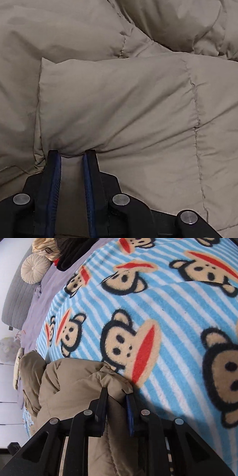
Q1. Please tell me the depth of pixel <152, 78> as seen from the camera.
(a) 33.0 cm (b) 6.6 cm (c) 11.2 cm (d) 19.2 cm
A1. c

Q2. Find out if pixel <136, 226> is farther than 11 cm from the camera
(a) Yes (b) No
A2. b

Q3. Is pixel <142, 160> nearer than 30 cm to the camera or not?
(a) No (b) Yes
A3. b

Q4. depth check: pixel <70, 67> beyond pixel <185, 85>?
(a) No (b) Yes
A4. a

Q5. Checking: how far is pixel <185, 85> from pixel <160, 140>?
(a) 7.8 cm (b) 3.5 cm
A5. b

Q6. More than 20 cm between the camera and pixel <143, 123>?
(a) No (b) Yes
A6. a

